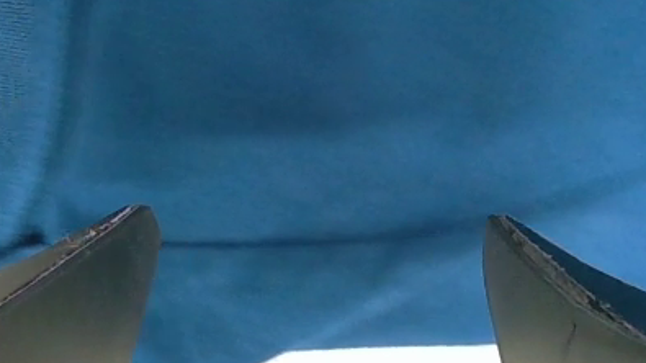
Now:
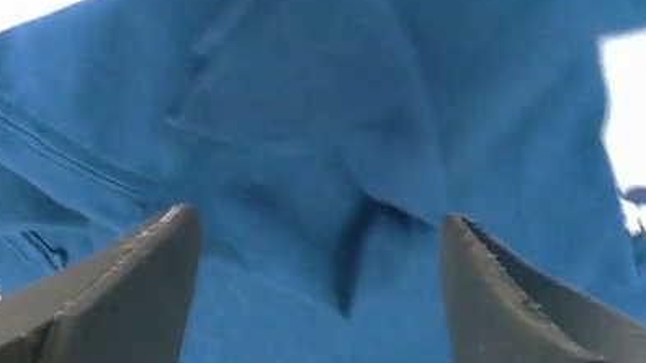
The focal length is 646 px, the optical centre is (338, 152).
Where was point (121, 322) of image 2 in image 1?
on the gripper
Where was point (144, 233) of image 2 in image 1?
on the gripper
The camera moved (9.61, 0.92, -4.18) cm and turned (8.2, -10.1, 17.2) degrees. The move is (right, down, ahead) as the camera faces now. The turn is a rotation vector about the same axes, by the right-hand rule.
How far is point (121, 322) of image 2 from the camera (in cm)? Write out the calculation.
In image 1: it moves with the camera, so can't triangulate
Depth ~ 10.2 cm
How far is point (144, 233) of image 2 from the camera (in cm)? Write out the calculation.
In image 1: it moves with the camera, so can't triangulate
Depth ~ 12.4 cm
